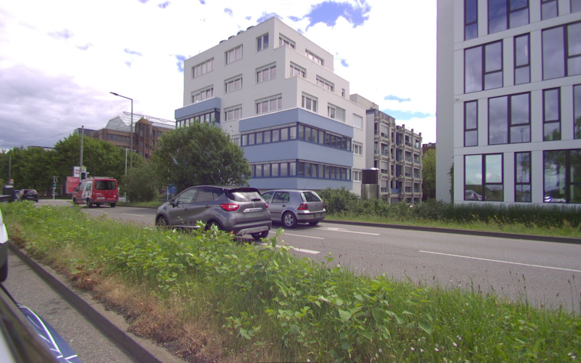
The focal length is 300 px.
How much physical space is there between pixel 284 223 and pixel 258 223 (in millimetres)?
752

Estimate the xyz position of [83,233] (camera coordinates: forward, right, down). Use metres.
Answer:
(6.55, -4.40, 1.12)

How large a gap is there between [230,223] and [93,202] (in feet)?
70.4

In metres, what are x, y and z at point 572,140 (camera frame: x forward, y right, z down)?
(16.67, 15.86, -2.13)

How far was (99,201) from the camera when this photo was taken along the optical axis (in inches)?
908

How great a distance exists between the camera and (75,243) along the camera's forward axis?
598 cm

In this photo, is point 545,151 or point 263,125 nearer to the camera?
point 545,151

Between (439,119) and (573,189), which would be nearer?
(573,189)

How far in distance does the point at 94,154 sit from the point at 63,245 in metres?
70.0

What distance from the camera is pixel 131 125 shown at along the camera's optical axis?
28.4 meters

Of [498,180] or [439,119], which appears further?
[439,119]

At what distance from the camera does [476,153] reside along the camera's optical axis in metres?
19.6

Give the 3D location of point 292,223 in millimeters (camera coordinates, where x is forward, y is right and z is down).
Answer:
(7555, 158, 1034)

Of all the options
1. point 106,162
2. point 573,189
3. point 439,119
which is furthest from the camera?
point 106,162

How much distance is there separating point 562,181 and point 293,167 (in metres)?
23.6

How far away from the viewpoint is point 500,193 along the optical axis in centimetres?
1875

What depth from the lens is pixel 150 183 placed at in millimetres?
27070

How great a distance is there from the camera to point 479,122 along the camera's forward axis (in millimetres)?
19564

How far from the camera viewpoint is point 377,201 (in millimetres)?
18993

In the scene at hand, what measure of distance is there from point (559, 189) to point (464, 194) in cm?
472

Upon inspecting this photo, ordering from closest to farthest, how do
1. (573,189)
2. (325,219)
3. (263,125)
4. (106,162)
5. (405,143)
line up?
1. (325,219)
2. (573,189)
3. (263,125)
4. (106,162)
5. (405,143)

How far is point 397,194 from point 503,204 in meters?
48.9

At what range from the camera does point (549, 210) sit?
1641 cm
